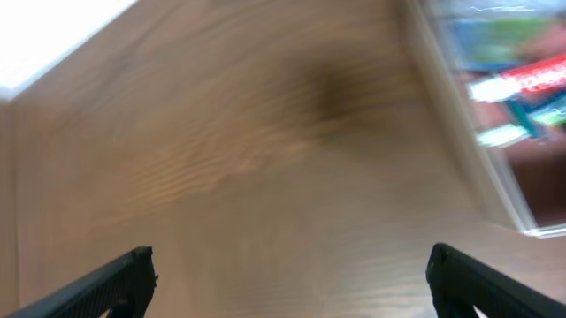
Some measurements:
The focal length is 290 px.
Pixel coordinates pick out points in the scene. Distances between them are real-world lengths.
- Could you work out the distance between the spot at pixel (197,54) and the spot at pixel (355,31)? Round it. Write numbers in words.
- Nine inches
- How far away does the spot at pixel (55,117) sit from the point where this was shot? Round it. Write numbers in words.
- Twenty-one inches
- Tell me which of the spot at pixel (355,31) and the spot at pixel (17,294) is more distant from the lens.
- The spot at pixel (17,294)
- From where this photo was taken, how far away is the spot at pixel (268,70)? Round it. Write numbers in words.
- Fourteen inches
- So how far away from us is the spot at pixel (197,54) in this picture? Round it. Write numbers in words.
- Sixteen inches
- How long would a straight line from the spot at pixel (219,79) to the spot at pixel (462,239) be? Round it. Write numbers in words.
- Thirteen inches
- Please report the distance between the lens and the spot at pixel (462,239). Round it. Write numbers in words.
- Ten inches
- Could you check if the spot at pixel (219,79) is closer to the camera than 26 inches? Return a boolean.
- True
